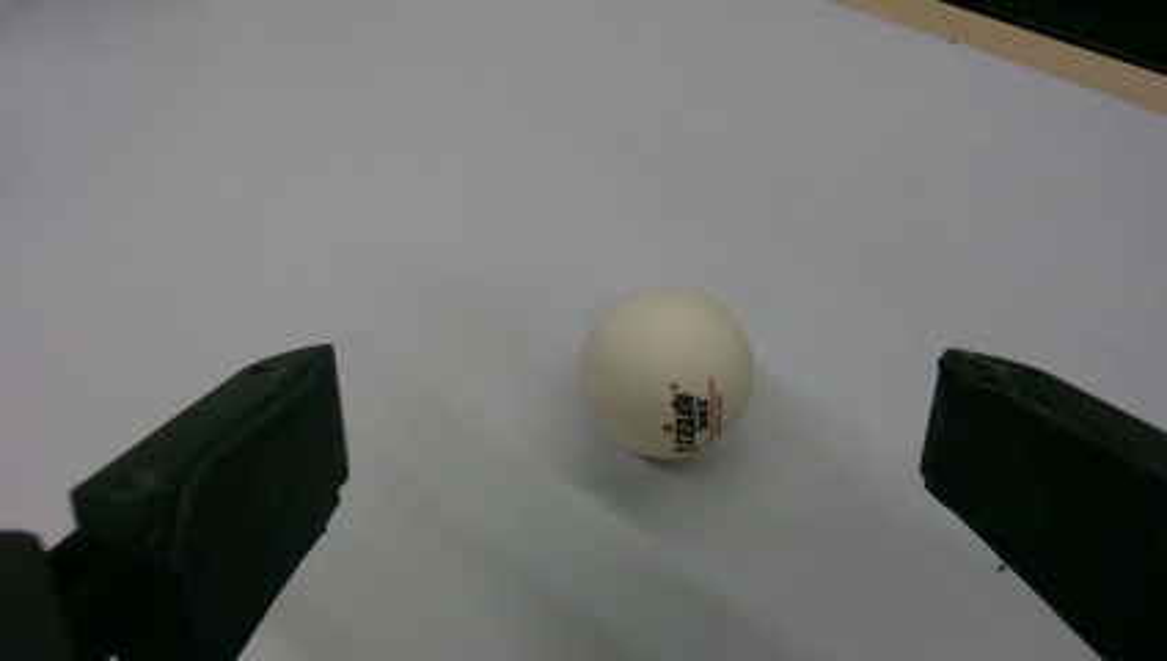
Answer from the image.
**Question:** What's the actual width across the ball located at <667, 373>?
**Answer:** 3.8 cm

